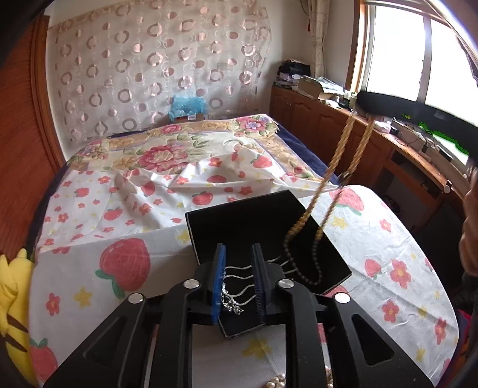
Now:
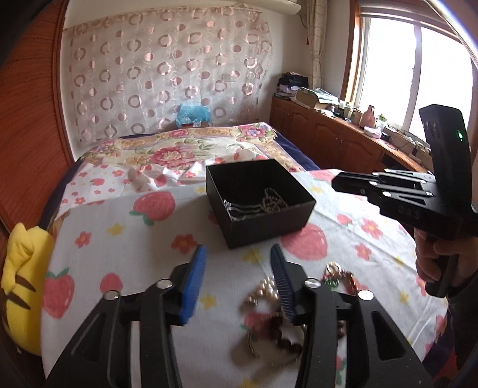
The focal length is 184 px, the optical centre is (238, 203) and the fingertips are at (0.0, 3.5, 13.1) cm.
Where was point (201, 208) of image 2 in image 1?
[185, 266]
